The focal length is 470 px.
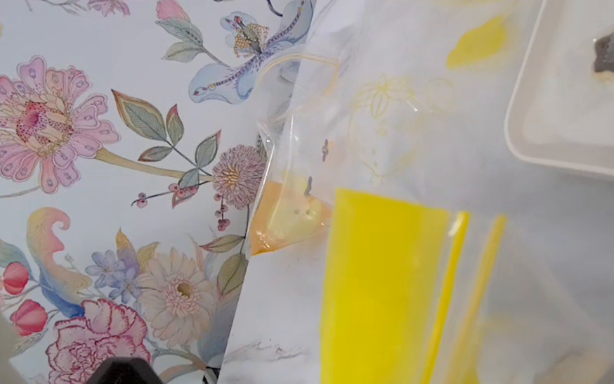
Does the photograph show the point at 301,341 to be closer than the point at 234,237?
Yes

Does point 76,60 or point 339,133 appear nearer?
point 339,133

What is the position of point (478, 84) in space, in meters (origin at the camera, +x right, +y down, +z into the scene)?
(0.128, -0.074, 0.343)

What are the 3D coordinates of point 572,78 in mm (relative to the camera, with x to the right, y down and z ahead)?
(156, -62, 263)

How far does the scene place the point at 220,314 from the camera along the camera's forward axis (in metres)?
0.749

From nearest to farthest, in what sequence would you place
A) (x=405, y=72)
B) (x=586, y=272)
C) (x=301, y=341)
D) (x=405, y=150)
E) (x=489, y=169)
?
(x=586, y=272), (x=489, y=169), (x=405, y=150), (x=405, y=72), (x=301, y=341)

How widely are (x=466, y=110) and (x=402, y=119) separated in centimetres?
7.8

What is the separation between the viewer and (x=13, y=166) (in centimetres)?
64.0

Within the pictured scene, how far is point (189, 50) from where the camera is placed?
708mm

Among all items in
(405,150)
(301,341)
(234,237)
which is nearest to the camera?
(405,150)

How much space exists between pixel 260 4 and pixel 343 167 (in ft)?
1.176

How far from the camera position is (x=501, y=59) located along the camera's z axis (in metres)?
0.328

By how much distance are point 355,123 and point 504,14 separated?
18.7cm

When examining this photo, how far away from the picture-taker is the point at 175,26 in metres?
0.699

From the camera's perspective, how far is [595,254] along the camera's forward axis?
228 mm

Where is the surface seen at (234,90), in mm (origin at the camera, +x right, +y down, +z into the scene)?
(-102, -138, 735)

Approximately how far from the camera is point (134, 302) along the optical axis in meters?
0.704

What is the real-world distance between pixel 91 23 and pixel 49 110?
116mm

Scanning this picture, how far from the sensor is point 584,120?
0.819 ft

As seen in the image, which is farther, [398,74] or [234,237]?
[234,237]

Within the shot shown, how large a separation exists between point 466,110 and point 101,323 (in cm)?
57.5

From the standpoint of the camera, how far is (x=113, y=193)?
68.4cm

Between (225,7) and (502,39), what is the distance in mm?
485
